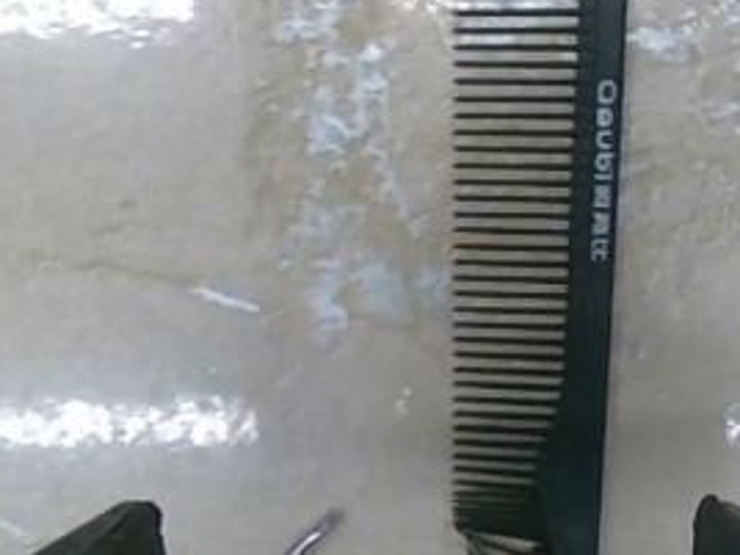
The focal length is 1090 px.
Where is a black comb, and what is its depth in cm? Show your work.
Location: (539, 23)
Edge pixels: (455, 424), (604, 425)
Apparent size = √((604 - 455)² + (425 - 424)²) = 149 px
Real size ≈ 2.7 cm
Distance from the camera = focal length · real size / apparent size = 1090 · 2.7 / 149 = 19.8 cm
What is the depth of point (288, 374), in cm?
20.4
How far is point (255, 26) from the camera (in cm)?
18.7
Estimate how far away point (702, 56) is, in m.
0.18
